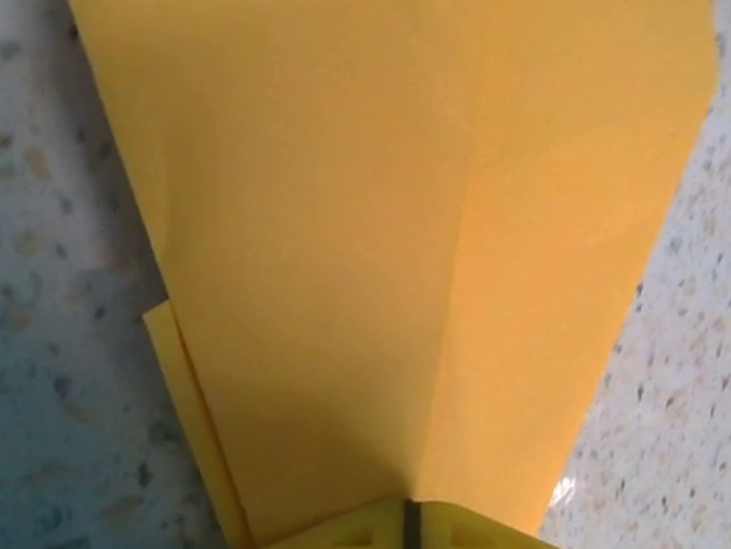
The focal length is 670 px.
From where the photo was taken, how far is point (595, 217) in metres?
0.099

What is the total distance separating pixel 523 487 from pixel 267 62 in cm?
7.4

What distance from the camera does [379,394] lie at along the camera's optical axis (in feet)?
0.276

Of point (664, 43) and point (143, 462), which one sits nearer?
point (143, 462)

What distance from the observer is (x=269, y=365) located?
77mm

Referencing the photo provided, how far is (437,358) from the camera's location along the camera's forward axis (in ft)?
0.289

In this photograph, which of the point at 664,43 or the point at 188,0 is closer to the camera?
the point at 188,0

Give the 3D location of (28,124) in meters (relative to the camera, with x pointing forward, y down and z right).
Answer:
(0.067, -0.015, -0.033)

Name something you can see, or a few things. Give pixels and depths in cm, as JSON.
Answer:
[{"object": "paper", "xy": [403, 174], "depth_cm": 7.9}]

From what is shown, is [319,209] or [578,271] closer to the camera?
[319,209]

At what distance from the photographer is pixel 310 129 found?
0.073 metres

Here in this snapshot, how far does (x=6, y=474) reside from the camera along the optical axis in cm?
7.0

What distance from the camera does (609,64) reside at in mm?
96

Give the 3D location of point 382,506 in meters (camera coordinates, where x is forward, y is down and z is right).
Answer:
(0.086, 0.030, 0.002)

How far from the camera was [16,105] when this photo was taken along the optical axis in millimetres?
66

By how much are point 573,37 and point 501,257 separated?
32mm

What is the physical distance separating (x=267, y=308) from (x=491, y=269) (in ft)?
0.106

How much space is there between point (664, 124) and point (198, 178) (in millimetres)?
76
